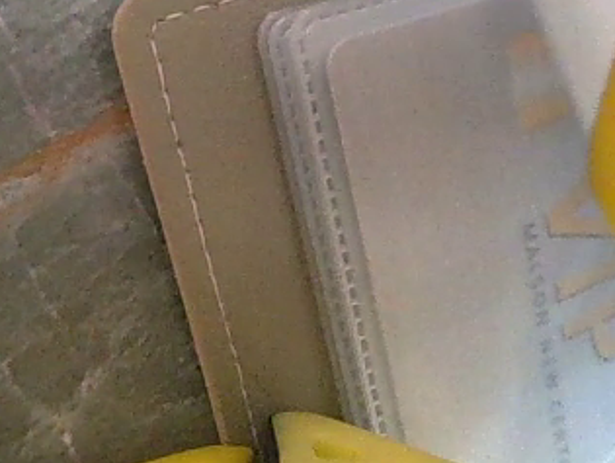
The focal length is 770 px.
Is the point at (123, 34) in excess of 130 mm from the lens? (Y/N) N
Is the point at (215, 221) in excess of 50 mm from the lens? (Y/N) Y
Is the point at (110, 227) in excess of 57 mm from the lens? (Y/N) Y
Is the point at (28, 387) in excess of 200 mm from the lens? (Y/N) N
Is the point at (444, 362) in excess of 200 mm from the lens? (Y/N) N
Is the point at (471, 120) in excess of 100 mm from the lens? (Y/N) N
